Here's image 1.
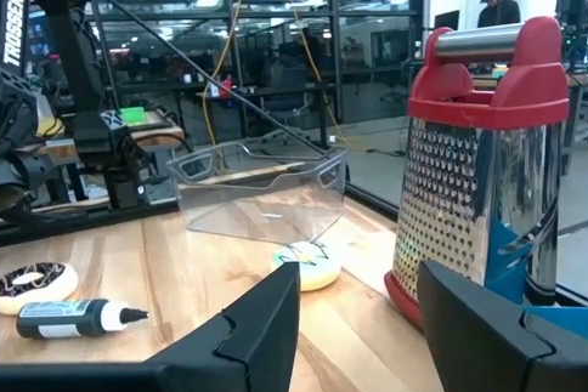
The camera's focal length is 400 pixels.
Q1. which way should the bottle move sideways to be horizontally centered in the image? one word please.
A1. right

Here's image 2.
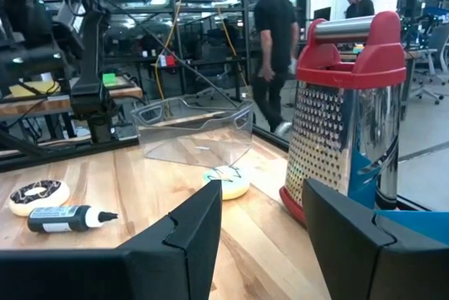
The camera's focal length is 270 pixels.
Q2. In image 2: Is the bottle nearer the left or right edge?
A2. left

